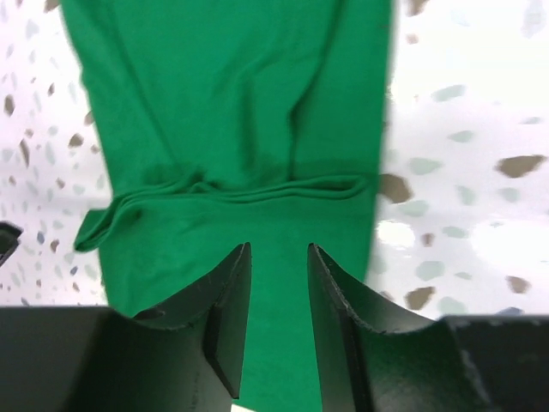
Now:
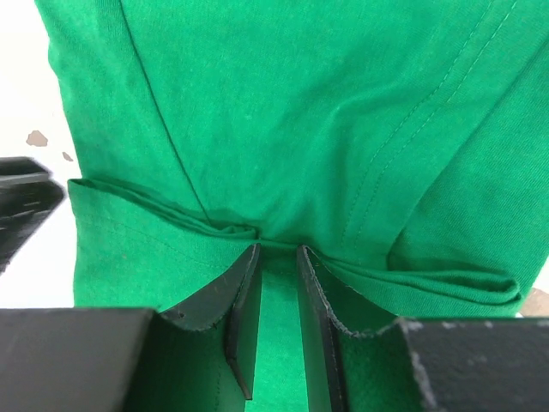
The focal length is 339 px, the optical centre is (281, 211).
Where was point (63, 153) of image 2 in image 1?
[93, 145]
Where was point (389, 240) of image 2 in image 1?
[286, 154]
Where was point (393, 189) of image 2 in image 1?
[278, 117]
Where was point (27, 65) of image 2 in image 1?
[69, 91]
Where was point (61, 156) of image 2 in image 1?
[91, 149]
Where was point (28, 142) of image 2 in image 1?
[71, 143]
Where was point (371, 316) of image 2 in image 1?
on the gripper
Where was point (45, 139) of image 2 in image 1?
[81, 139]
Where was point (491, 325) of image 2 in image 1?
on the gripper
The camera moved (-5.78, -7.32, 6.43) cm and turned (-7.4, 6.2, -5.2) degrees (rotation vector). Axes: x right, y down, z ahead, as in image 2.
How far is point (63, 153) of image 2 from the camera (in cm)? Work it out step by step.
Same point in image 1: (93, 145)
Lens distortion: small
With the camera's turn undone = (93, 145) rotated by (7.4, -6.2, 5.2) degrees = (43, 71)
Disparity in y = 71 - 153 = -82 px
Pixels from centre = 71 - 211 = -140 px
Depth = (focal length × move down - pixels from centre × move ahead) / disparity = (339 × (-7.32) - (-140) × 6.43) / (-82) = (-2481.48 - (-900.2)) / (-82) = -1581.28 / (-82) = 19.3 cm
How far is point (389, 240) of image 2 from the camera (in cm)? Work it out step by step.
Same point in image 1: (286, 154)
Lens distortion: small
With the camera's turn undone = (286, 154) rotated by (7.4, -6.2, 5.2) degrees = (256, 106)
Disparity in y = 106 - 240 = -134 px
Pixels from centre = 106 - 211 = -105 px
Depth = (focal length × move down - pixels from centre × move ahead) / disparity = (339 × (-7.32) - (-105) × 6.43) / (-134) = (-2481.48 - (-675.15)) / (-134) = -1806.33 / (-134) = 13.5 cm
